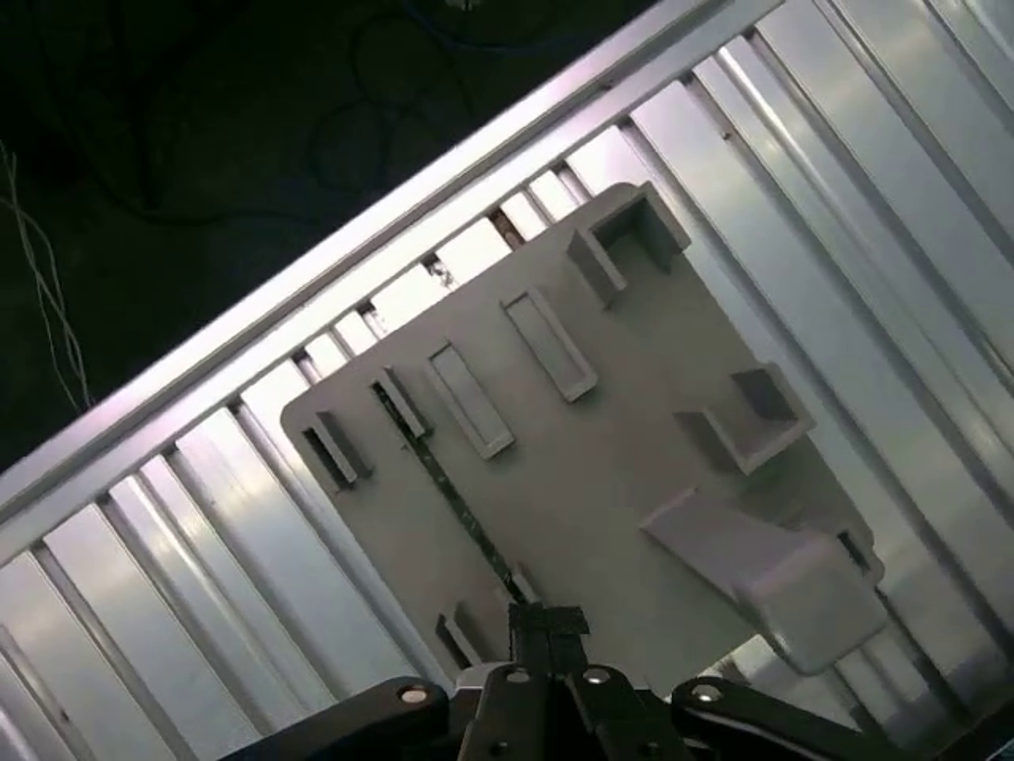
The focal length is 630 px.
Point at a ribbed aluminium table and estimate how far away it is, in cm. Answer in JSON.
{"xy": [240, 525], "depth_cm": 30.7}
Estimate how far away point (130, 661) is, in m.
0.304
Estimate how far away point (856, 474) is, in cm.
30.8
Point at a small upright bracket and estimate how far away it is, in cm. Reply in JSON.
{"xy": [400, 406], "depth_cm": 27.9}
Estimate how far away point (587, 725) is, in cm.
10.1
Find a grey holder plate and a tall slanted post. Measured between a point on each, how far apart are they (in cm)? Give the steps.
Grey holder plate: pixel (634, 430), depth ~ 30.0 cm
Tall slanted post: pixel (761, 562), depth ~ 17.3 cm
Offset in the image plane ~ 3.0 cm
Depth offset = 30.0 - 17.3 = 12.7 cm
Distance = sqrt(offset in the image plane**2 + depth offset**2) = sqrt(3.0**2 + 12.7**2) = 13.0 cm
